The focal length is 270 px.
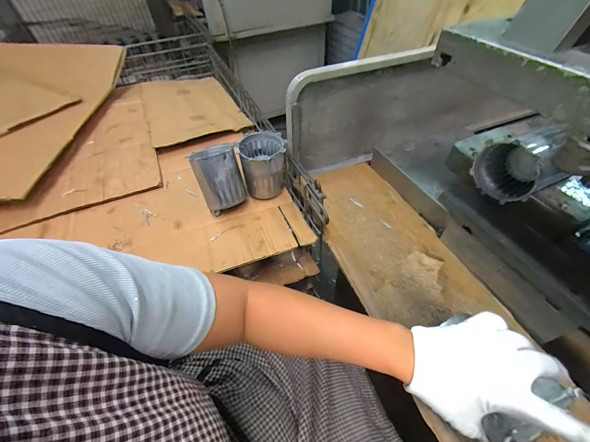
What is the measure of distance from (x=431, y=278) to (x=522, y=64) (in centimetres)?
33.0

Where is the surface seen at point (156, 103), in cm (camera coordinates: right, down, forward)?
(-50.8, -43.2, 100.7)

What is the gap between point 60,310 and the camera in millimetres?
165

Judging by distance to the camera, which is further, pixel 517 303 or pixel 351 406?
pixel 351 406

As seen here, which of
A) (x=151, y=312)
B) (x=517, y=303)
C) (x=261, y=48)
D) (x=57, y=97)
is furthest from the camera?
(x=261, y=48)

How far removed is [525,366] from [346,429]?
35.5 centimetres

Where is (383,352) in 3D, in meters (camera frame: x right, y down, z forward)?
(0.097, 0.144, 0.299)

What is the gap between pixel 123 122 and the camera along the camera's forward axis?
850 mm

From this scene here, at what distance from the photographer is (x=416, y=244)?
523 mm

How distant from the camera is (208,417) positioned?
235 mm

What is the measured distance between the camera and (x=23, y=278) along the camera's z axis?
163 mm

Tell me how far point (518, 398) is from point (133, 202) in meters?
0.702

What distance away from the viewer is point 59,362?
0.157 metres

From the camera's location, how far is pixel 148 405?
0.197 meters

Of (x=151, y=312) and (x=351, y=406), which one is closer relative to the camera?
(x=151, y=312)

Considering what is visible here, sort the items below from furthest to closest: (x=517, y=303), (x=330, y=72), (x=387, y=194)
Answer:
(x=387, y=194) → (x=330, y=72) → (x=517, y=303)

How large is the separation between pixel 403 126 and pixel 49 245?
76.3cm

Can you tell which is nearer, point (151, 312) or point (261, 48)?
point (151, 312)

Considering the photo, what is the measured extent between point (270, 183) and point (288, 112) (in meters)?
0.149

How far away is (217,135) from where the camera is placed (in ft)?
2.544

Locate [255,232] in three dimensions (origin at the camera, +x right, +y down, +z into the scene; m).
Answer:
(-0.079, 0.024, 0.552)

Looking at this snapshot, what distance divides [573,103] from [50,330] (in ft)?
1.412

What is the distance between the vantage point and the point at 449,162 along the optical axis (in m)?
0.518
